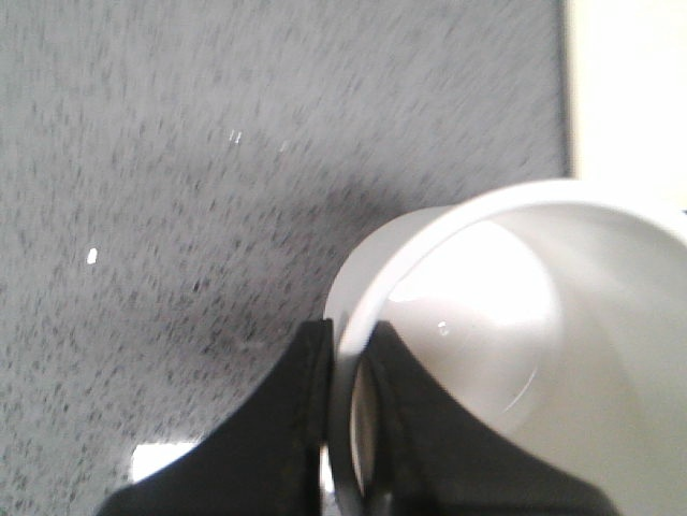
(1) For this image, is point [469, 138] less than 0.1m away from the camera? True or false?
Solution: false
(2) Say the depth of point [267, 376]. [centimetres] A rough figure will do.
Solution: ~9cm
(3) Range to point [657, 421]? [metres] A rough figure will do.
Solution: ~0.14m
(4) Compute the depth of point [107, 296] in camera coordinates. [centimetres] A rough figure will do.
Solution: ~24cm
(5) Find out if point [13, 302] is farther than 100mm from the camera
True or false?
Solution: true
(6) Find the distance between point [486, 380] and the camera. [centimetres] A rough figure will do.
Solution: ~19cm
